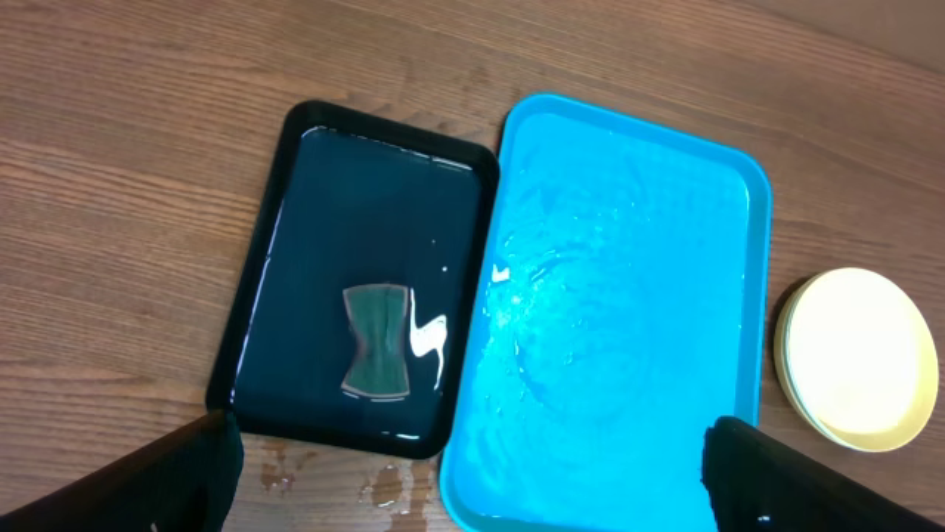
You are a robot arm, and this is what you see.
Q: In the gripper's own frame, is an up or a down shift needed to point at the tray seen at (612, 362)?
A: Down.
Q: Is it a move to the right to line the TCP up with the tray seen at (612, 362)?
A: Yep.
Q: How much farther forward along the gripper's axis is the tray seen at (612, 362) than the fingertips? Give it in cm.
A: Roughly 30.1 centimetres.
